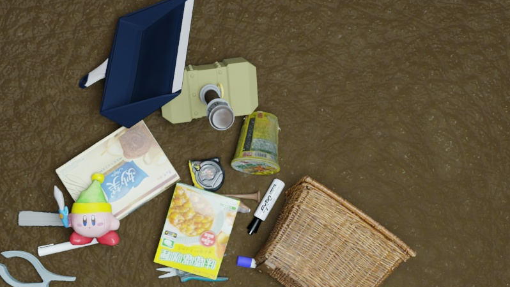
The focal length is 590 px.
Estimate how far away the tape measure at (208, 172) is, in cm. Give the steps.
Opposite edges: (190, 173), (224, 173)
Physical size ≈ 7.1 cm
Apparent size = 224 - 190 = 34 px
Depth = focal length · physical size / apparent size = 590 · 7.1 / 34 = 123.2 cm
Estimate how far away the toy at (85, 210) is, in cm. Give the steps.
Opposite edges: (92, 174), (115, 245)
Physical size ≈ 14.5 cm
Apparent size = √((115 - 92)² + (245 - 174)²) = 75 px
Depth = focal length · physical size / apparent size = 590 · 14.5 / 75 = 114.1 cm
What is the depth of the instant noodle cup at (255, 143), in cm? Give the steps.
Opposite edges: (255, 111), (255, 174)
Physical size ≈ 12.8 cm
Apparent size = 174 - 111 = 63 px
Depth = focal length · physical size / apparent size = 590 · 12.8 / 63 = 119.9 cm
